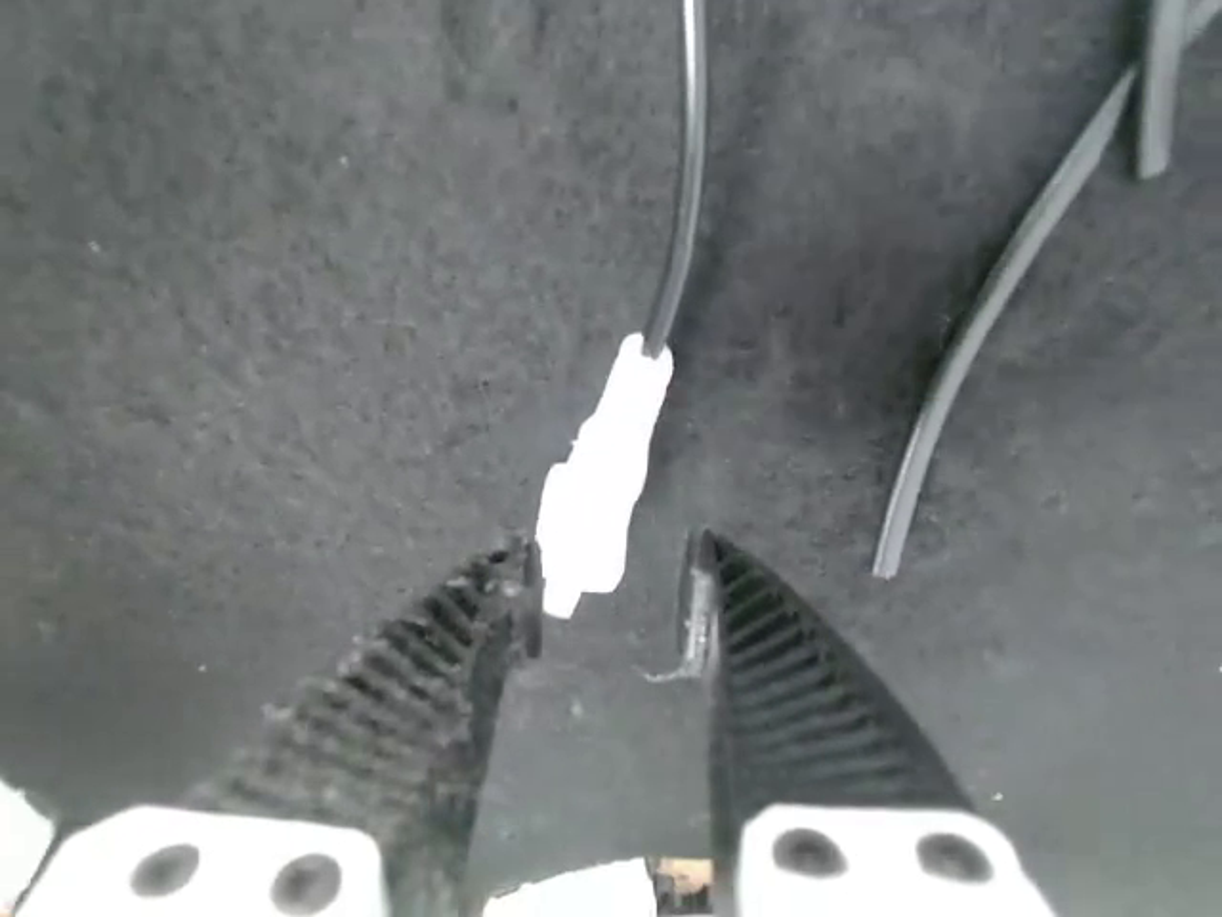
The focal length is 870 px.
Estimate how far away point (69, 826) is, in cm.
22.0
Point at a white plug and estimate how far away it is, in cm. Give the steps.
Location: (592, 491)
Edge pixels: (555, 465), (642, 486)
Size in the image = √((642 - 555)² + (486 - 465)²) = 89 px
Actual size ≈ 1.5 cm
Distance = focal length × actual size / size in the image = 870 × 1.5 / 89 = 14.7 cm
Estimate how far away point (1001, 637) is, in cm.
17.1
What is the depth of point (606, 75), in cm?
10.8
